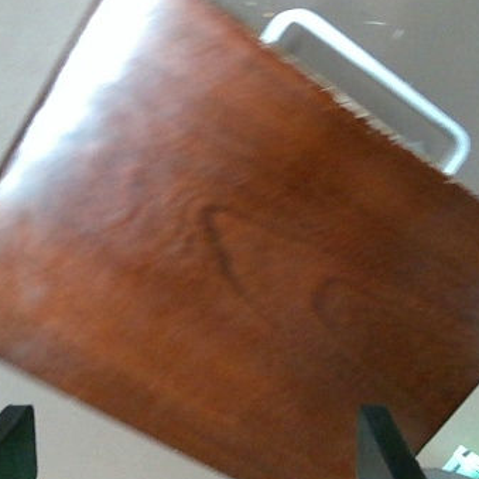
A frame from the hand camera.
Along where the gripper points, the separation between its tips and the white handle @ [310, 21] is 35.6cm.
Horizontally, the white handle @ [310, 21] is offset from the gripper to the right.
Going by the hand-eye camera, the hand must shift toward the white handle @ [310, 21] up.
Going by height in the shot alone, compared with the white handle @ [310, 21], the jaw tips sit lower.
